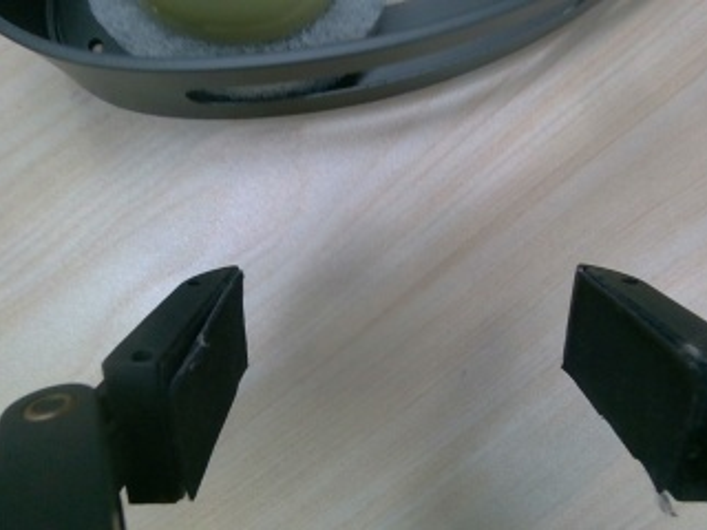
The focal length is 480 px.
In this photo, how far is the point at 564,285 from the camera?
154 mm

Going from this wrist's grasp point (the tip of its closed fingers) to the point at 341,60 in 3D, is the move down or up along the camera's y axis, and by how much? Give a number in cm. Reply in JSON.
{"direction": "up", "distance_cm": 5.5}

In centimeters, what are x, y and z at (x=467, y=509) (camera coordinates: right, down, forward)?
(3.7, 8.0, 15.5)

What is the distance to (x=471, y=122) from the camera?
150mm

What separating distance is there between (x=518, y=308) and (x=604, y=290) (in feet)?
0.224

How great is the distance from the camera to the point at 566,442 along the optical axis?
0.512 ft

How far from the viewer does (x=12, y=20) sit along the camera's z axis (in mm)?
114

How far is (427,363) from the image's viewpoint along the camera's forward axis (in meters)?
0.153

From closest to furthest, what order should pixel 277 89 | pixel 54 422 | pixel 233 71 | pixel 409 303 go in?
pixel 54 422
pixel 233 71
pixel 277 89
pixel 409 303

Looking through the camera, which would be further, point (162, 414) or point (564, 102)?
point (564, 102)

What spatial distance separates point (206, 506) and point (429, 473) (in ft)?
0.235

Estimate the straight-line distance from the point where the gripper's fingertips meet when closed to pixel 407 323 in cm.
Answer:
4.0

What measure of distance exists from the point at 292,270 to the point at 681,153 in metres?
0.132

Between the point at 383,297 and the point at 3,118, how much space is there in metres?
0.127

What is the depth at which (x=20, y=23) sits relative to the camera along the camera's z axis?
119 millimetres

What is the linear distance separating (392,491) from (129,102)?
14.2 centimetres

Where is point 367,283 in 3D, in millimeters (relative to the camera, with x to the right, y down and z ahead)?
(5, 6, 151)

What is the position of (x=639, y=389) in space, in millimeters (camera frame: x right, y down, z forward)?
(47, 20, 77)

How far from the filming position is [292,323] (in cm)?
15.0

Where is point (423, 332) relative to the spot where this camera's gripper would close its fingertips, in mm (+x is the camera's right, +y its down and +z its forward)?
(11, 14, 39)

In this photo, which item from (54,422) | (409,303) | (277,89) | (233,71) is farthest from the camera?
(409,303)

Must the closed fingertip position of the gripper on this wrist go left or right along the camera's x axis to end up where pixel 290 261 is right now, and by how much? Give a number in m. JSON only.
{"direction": "left", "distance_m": 0.031}

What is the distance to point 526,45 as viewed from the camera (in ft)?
0.487

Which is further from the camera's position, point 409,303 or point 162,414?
point 409,303

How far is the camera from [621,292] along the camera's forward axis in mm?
83

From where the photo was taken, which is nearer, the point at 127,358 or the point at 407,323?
the point at 127,358

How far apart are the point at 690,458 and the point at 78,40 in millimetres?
177
